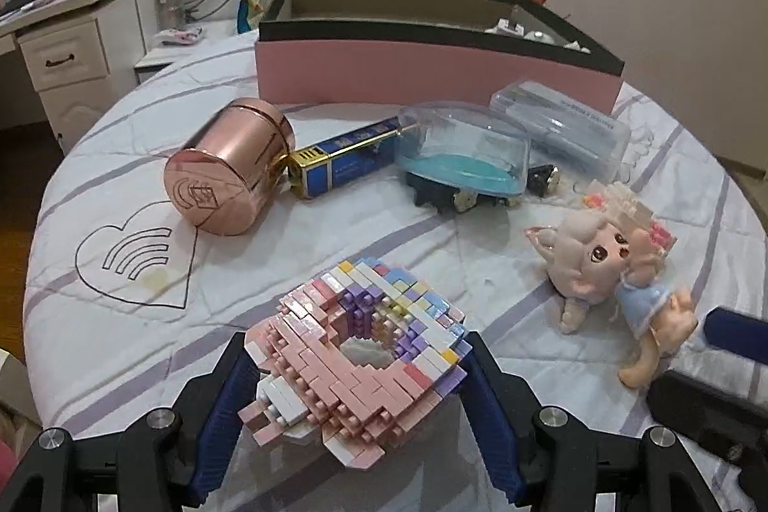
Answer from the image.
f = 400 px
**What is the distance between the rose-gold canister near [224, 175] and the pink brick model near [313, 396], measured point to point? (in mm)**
93 millimetres.

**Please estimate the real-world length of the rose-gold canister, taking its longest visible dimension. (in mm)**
63 millimetres.

